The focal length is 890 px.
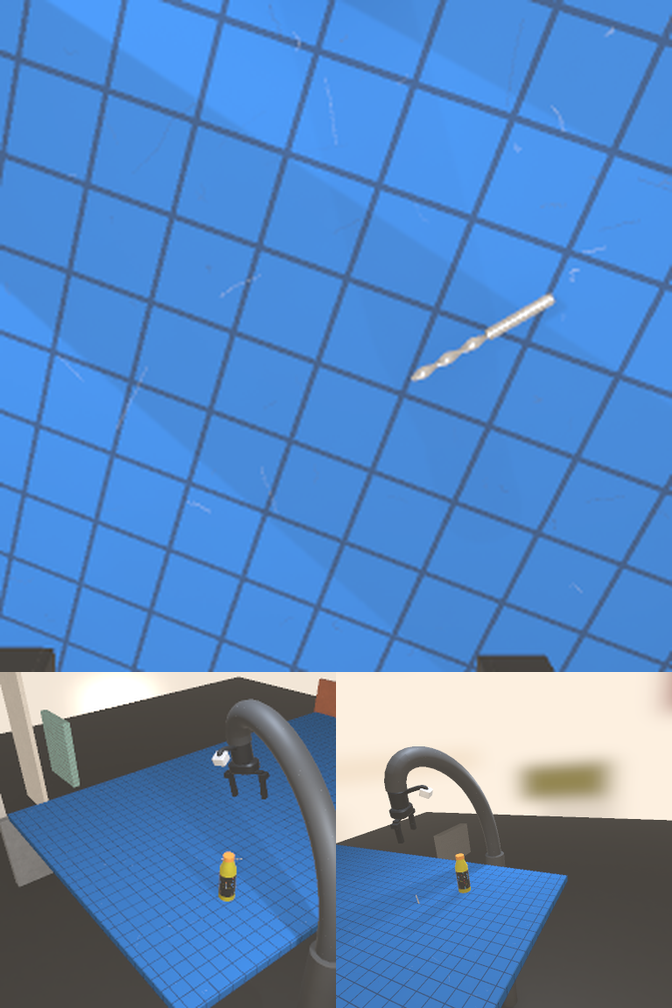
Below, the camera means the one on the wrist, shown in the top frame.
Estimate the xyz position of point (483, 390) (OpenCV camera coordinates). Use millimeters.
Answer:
(62, 25, 379)

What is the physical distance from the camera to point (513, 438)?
383mm

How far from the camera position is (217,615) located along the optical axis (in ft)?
1.41

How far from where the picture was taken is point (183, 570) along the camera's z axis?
424 mm

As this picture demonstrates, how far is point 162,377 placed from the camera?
0.40 metres

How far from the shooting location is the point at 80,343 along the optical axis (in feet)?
1.31

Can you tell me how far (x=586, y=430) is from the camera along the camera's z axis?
1.239ft

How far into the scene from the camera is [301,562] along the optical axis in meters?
0.41

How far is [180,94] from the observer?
1.201 ft

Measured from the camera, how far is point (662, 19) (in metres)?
0.34
